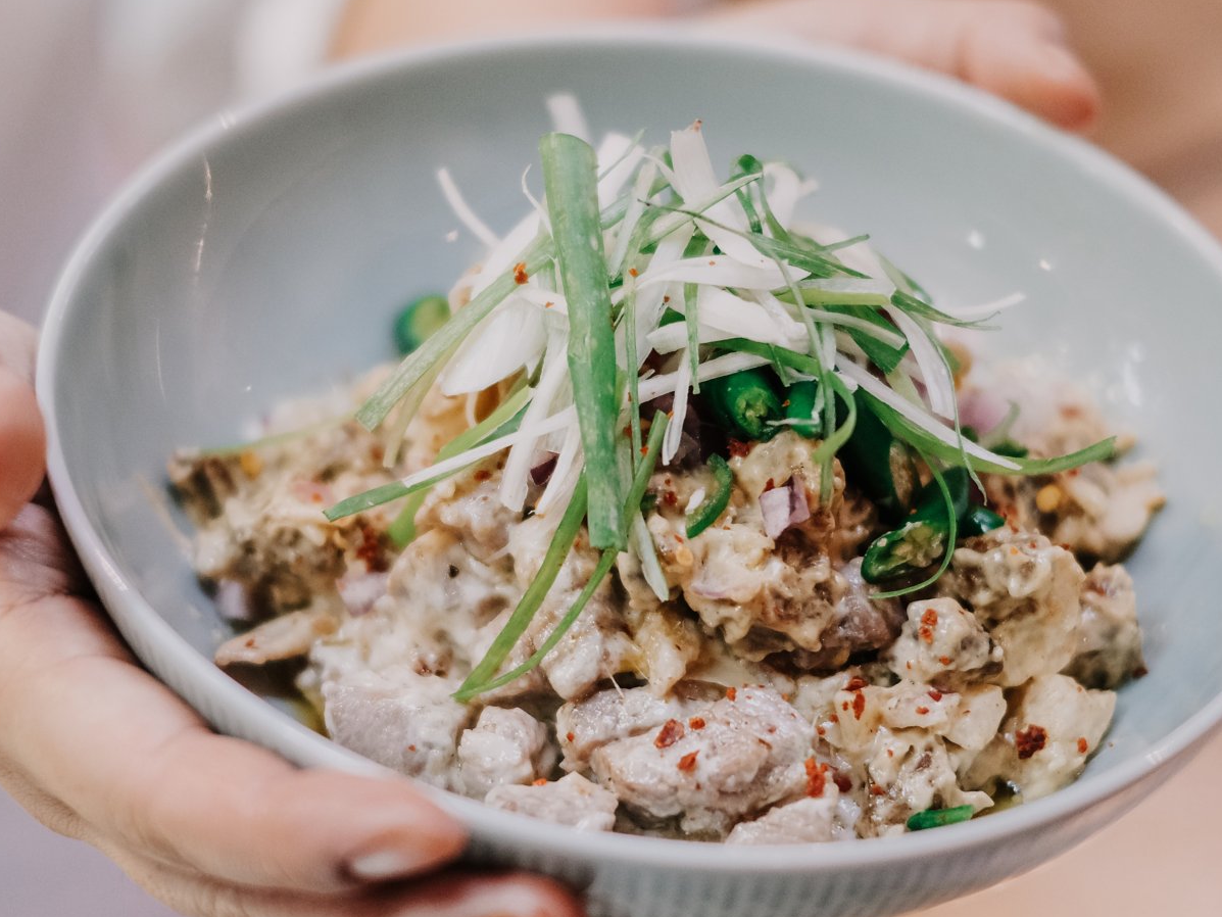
What's the real length of the chunk of meat seen at (x=689, y=751), longest dimension? (in m)
=> 0.036 m.
Quick check: width of the food in bowl seen at (x=685, y=524)? (in m)
=> 0.152 m.
